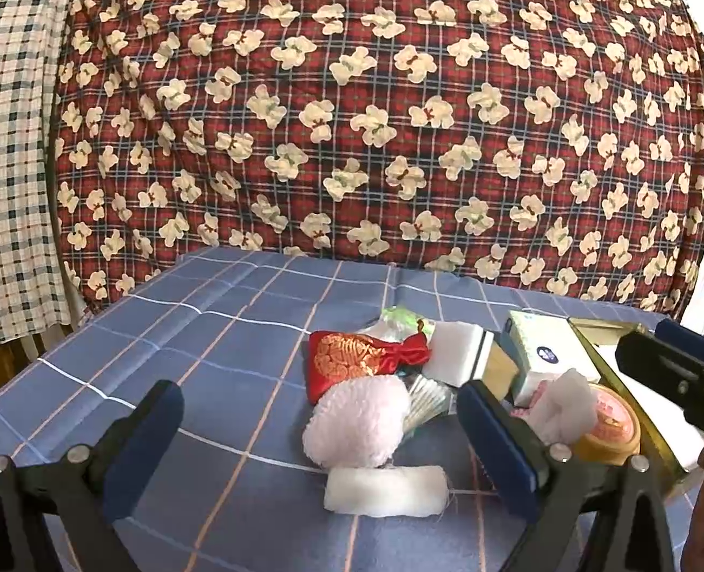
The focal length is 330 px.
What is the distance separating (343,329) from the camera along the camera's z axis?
40.0cm

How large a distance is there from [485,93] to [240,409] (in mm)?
584

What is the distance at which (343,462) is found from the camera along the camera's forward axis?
0.188 metres

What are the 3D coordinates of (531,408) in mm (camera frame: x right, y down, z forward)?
(136, 90, 209)

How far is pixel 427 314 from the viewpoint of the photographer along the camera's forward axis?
47.3 centimetres

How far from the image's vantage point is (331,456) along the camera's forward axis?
0.190 meters

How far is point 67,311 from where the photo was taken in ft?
2.136

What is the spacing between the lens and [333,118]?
0.510 meters

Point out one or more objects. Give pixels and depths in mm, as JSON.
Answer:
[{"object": "bench", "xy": [231, 351], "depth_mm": 333}]

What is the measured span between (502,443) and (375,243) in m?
0.543

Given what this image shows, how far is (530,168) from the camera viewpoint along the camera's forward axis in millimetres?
518

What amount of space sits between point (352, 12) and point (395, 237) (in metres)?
0.437

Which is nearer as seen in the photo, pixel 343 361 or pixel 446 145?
pixel 343 361

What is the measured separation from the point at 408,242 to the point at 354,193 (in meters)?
0.134

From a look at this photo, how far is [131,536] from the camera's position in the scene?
128 mm

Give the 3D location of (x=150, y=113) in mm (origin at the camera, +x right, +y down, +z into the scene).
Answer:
(-408, -363, 525)

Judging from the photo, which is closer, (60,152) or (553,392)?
(553,392)

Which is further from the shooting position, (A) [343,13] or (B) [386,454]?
(A) [343,13]
